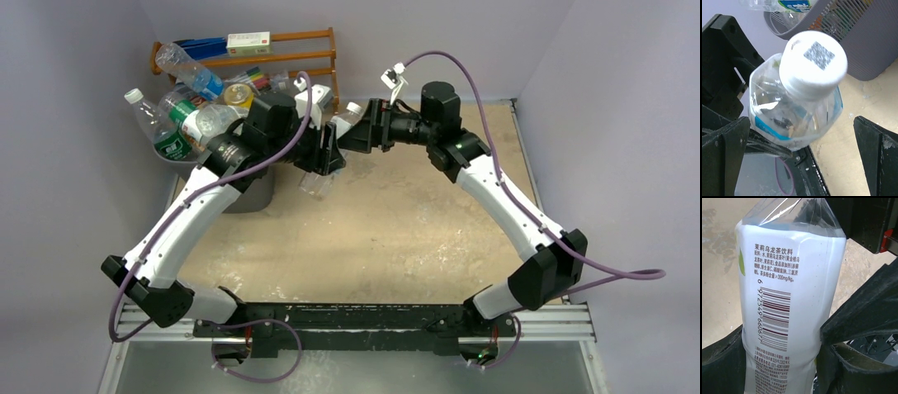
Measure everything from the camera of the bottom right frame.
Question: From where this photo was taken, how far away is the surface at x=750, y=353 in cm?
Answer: The depth of the surface at x=750, y=353 is 10.3 cm.

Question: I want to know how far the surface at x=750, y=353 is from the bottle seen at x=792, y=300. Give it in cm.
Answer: The distance from the surface at x=750, y=353 to the bottle seen at x=792, y=300 is 4.6 cm.

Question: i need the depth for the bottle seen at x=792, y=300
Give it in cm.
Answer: The distance between the lens and the bottle seen at x=792, y=300 is 8.2 cm.

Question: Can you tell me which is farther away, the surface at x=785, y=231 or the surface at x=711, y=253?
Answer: Between the surface at x=711, y=253 and the surface at x=785, y=231, the one that lies farther from the camera is the surface at x=711, y=253.

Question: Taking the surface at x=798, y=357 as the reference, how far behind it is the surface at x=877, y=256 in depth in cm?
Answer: The extra depth of the surface at x=877, y=256 over the surface at x=798, y=357 is 52.9 cm.

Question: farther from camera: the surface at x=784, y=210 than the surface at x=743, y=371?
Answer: No.

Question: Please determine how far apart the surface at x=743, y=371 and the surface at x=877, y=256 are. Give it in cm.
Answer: A straight line from the surface at x=743, y=371 to the surface at x=877, y=256 would be 62.7 cm long.

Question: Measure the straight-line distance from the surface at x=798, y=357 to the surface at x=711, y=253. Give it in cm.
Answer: The surface at x=711, y=253 lies at a distance from the surface at x=798, y=357 of about 42.6 cm.

